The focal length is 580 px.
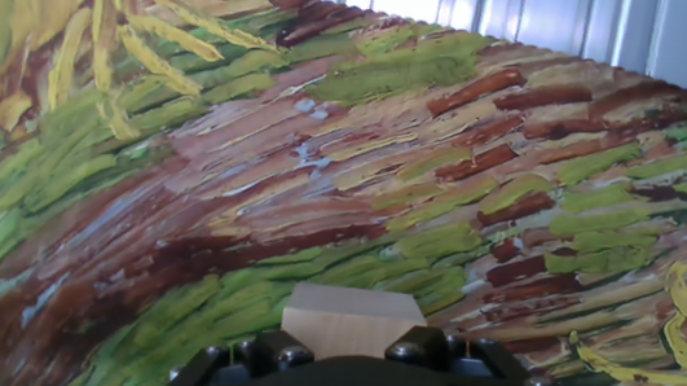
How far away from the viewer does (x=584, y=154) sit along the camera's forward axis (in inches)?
13.43

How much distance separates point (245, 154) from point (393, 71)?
0.10m

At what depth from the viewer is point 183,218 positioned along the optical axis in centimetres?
35.0

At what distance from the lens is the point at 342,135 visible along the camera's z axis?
34.5 centimetres

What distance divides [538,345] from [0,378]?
31.9cm

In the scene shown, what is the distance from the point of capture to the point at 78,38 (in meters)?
0.35

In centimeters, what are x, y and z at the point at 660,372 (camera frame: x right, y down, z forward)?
(18.7, 10.6, 34.5)

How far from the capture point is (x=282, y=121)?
34.6 centimetres

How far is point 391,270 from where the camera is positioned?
1.138 feet

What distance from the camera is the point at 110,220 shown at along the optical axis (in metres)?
0.35

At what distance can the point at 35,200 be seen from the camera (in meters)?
0.35

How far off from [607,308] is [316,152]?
0.20 metres

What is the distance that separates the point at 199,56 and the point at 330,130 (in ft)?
0.29

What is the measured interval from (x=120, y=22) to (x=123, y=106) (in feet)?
0.16

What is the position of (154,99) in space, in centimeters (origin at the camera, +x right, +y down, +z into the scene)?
(-11.1, -5.5, 34.7)

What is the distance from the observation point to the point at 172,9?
344mm

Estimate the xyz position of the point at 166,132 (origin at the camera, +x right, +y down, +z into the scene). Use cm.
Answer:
(-10.4, -3.6, 34.8)

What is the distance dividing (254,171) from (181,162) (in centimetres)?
4.3
